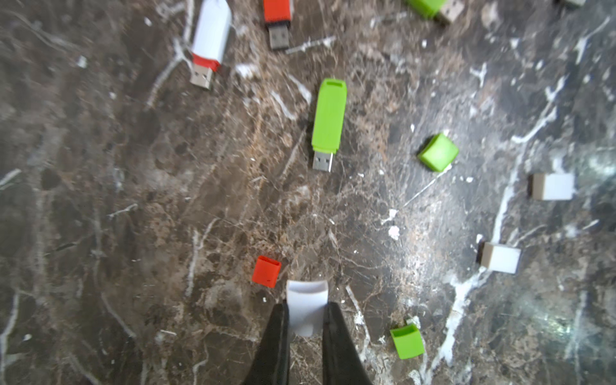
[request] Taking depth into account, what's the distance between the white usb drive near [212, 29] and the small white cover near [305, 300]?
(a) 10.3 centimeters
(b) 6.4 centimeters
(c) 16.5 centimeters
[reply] (c)
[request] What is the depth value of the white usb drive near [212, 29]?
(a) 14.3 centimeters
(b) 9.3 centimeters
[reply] (a)
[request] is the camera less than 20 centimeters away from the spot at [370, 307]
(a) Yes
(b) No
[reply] (a)
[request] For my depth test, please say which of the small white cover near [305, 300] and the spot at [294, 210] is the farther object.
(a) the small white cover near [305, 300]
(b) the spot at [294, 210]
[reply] (b)
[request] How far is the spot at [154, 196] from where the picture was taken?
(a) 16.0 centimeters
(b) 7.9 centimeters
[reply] (a)
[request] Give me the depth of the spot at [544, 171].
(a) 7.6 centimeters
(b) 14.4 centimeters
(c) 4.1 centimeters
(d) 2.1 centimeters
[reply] (b)
